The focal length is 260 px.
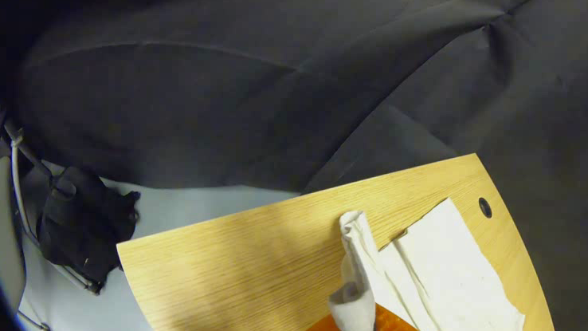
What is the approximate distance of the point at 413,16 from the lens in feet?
1.329

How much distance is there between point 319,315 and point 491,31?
0.727 m

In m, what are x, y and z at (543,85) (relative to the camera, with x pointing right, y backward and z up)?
(0.561, -0.360, 0.256)

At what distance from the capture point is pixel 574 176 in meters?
0.332

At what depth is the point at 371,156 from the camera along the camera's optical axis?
72.3 centimetres

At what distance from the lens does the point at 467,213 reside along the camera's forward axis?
16.91 inches

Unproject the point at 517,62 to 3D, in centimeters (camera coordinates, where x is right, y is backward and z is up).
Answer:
(50.0, -39.1, 31.8)

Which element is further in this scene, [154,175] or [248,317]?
[154,175]

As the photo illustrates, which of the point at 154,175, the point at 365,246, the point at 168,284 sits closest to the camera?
the point at 168,284

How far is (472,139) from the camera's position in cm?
60.7

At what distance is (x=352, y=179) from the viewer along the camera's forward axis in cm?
78.4

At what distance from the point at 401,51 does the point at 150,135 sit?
2.276 ft

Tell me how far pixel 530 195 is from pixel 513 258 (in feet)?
0.699

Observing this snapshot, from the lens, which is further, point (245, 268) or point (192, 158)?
point (192, 158)

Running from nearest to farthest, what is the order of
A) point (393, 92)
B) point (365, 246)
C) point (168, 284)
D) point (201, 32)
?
point (168, 284), point (365, 246), point (201, 32), point (393, 92)

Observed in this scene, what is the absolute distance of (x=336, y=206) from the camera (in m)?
0.313

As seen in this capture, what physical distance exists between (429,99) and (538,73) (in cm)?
30.9

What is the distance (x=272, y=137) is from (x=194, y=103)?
0.266 m

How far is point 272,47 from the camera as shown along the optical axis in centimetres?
48.0

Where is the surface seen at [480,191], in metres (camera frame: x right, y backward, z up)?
(0.466, -0.513, -0.064)

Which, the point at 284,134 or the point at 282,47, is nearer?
the point at 282,47

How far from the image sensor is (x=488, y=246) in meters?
0.400

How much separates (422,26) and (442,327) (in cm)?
64.2
